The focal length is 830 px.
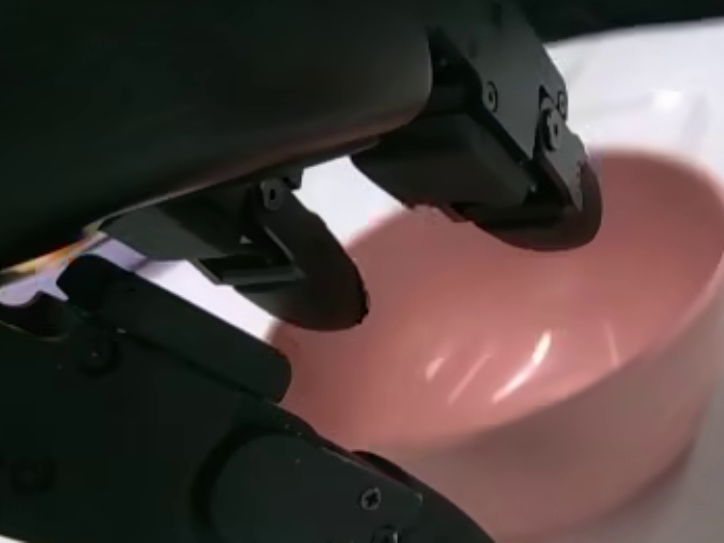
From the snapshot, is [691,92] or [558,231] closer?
[558,231]

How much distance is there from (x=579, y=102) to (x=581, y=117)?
0.020 metres

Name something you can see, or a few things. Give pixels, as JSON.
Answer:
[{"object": "side bowl", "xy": [571, 367]}]

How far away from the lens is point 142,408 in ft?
0.313

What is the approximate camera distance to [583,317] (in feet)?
0.796

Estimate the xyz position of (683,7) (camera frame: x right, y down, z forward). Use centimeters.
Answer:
(25.9, -21.3, 65.4)

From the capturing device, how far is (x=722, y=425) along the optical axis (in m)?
0.192

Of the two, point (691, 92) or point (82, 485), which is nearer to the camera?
point (82, 485)

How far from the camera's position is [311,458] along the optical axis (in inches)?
4.16

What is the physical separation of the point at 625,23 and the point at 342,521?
2.190 ft

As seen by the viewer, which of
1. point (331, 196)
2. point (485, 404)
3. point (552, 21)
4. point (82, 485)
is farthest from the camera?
point (552, 21)

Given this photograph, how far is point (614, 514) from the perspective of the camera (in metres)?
0.184

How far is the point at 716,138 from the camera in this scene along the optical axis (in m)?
0.321

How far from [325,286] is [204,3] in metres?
0.070

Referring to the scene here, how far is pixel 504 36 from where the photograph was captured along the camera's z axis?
132 millimetres

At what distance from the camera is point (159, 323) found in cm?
10.4

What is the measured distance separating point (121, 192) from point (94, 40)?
1.2cm

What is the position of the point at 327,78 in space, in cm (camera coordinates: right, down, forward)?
(-0.3, -2.0, 8.8)
